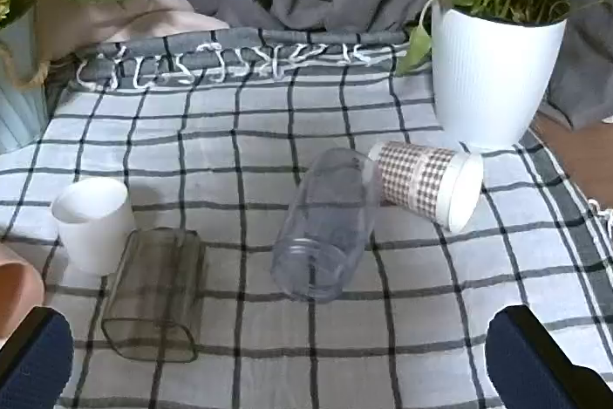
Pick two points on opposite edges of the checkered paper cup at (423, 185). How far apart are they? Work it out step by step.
Actual size ≈ 6.0 cm
Opposite edges: (421, 215), (428, 146)
Size in the image = √((428 − 421)² + (215 − 146)²) = 69 px
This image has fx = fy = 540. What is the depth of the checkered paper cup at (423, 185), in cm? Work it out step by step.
Depth = focal length × actual size / size in the image = 540 × 6.0 / 69 = 47.0 cm
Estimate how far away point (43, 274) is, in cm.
44.9
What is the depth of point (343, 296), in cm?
42.1
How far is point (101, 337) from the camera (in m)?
0.40
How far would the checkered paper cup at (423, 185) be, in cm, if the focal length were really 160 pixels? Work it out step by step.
Depth = focal length × actual size / size in the image = 160 × 6.0 / 69 = 13.9 cm
